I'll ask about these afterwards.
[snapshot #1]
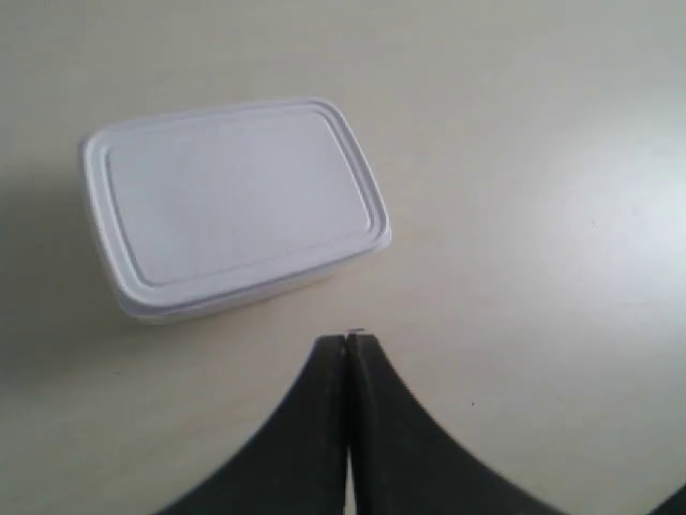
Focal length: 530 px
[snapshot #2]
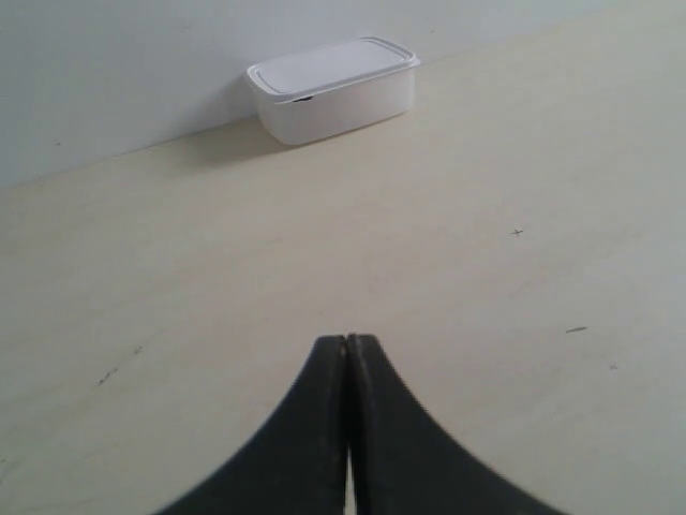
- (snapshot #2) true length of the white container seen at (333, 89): 18.8cm
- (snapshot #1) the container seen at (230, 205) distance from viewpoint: 34.1cm
